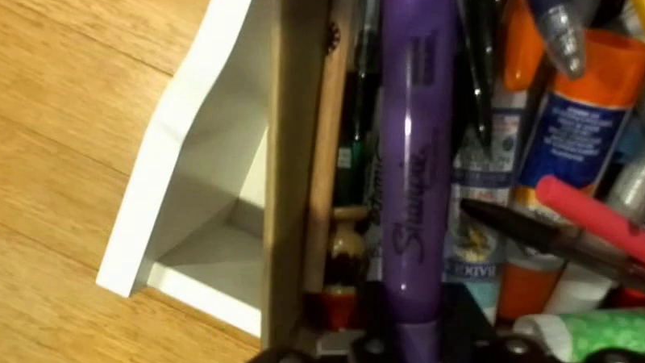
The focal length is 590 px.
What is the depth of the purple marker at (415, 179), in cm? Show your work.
Physical size ~ 1.7 cm
Edges: (382, 179), (449, 179)
Apparent size = 449 - 382 = 67 px
Distance = focal length * physical size / apparent size = 590 * 1.7 / 67 = 15.0 cm
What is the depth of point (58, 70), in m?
0.726
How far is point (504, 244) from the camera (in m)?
0.204
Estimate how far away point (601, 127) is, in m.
0.180
